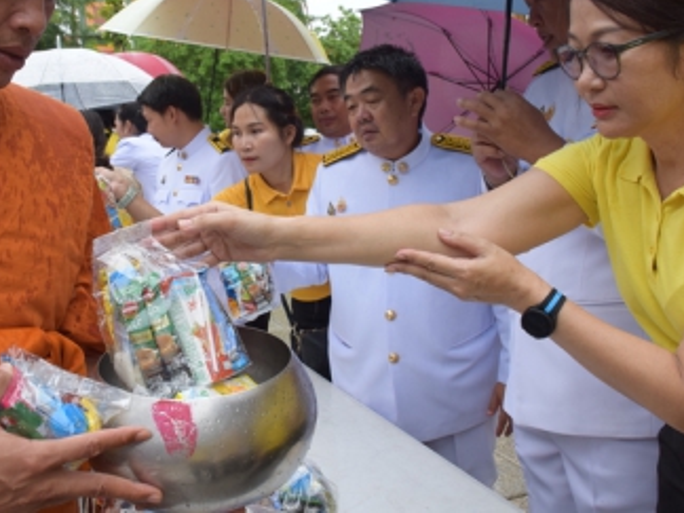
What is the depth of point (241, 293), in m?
1.90
